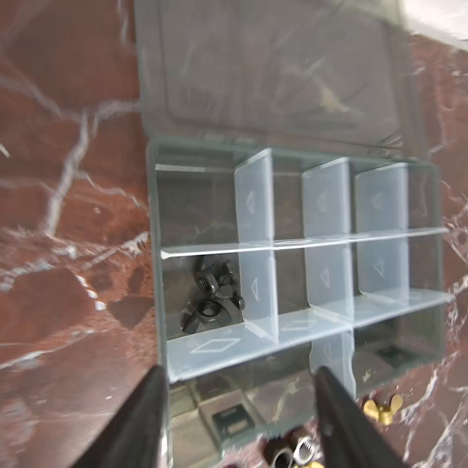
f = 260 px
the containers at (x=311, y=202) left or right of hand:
right
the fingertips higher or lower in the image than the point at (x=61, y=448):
higher
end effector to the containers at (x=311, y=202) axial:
0.169 meters
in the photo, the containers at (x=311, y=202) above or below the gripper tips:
above
